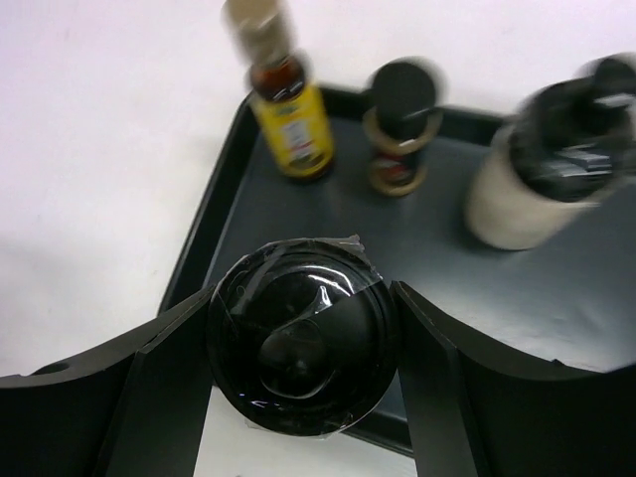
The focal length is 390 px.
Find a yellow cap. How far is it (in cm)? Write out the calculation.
Location: (256, 20)
Edges: (238, 36), (283, 18)
Size in pixels = sqrt((283 - 238)^2 + (36 - 18)^2) = 48 px
Physical size: about 2.3 cm
Distance = focal length * physical size / size in pixels = 390 * 2.3 / 48 = 18.7 cm
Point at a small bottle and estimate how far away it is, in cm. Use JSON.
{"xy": [402, 121], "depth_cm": 20.6}
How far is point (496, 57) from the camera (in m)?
0.323
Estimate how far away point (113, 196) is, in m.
0.337
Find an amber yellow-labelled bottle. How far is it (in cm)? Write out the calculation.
Location: (288, 106)
Edges: (251, 94), (308, 79)
Size in pixels = sqrt((308 - 251)^2 + (94 - 79)^2) = 59 px
Physical size: about 3.3 cm
Distance = focal length * physical size / size in pixels = 390 * 3.3 / 59 = 21.8 cm
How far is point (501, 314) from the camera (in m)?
0.267
